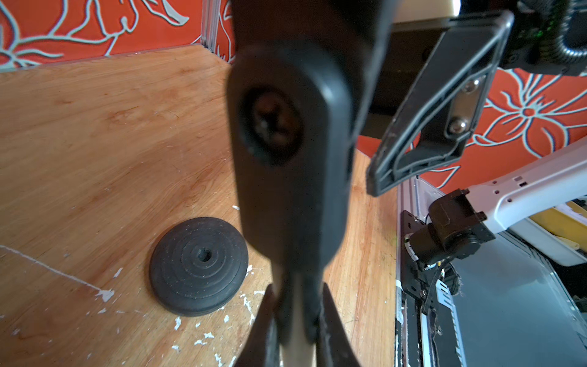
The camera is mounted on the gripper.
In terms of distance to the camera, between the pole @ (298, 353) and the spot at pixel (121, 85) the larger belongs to the spot at pixel (121, 85).
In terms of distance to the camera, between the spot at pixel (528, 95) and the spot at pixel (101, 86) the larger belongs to the spot at pixel (528, 95).
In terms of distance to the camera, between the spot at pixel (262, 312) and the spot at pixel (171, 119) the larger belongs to the spot at pixel (171, 119).
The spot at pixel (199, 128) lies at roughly 16.2 in from the camera.
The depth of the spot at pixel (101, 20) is 16.5 in.
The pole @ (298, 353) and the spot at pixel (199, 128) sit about 16.5 in from each other.
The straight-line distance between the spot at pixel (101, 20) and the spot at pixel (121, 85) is 5.9 in.
